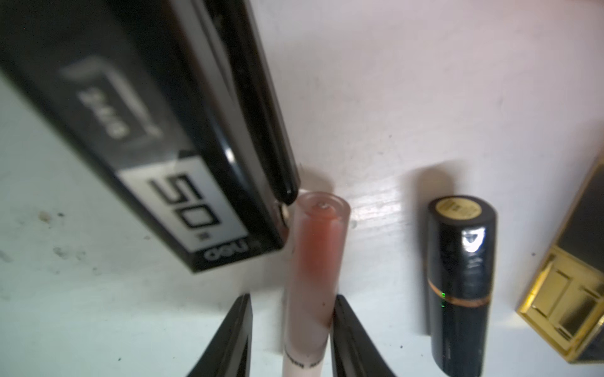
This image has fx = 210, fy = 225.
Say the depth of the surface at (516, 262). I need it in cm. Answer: 9.3 centimetres
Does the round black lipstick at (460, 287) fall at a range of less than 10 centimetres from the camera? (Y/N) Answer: Y
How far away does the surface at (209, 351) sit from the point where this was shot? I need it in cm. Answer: 6.4 centimetres
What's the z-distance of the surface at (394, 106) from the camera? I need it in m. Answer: 0.066 metres
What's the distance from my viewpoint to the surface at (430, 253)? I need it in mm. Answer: 77 millimetres
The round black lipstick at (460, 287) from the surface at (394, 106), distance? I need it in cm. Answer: 6.3 centimetres
